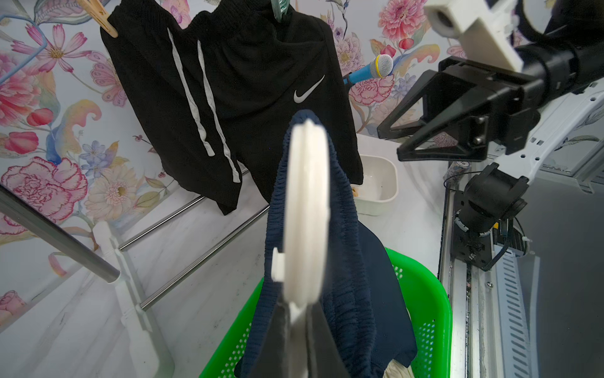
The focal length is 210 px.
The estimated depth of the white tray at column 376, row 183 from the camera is 60.7 centimetres.
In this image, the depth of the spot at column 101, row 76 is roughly 46.6 centimetres.
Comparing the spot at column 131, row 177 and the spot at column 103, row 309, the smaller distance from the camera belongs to the spot at column 103, row 309.
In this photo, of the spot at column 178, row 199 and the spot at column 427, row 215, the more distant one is the spot at column 178, row 199.
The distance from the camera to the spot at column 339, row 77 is 34.0 centimetres.
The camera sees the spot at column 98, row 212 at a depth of 52.3 centimetres.
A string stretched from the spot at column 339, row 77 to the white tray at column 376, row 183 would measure 34.7 centimetres.
